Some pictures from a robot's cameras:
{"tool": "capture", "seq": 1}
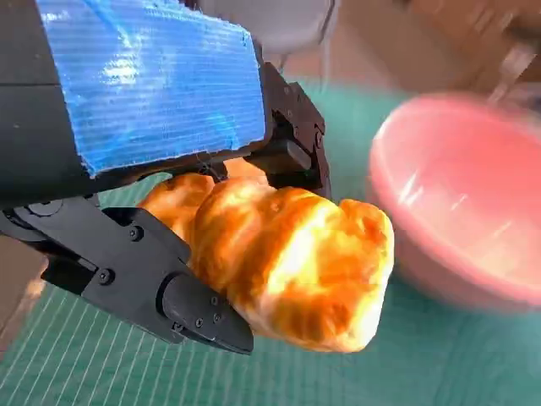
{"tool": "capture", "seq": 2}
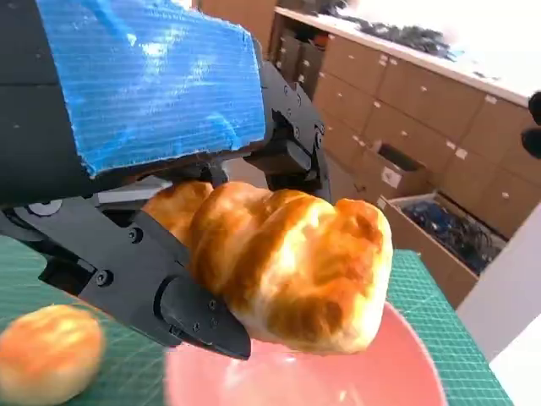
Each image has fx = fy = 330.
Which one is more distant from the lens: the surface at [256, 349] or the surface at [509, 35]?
surface at [509, 35]
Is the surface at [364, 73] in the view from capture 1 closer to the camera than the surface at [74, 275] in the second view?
nope
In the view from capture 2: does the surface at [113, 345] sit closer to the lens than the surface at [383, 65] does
yep
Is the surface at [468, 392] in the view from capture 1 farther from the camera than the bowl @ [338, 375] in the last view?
nope
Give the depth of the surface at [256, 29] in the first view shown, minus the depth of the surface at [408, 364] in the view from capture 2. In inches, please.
29.4
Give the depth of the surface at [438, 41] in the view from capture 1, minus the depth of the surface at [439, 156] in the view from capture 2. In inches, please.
12.8
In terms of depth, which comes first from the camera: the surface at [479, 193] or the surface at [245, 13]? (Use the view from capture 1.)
surface at [479, 193]
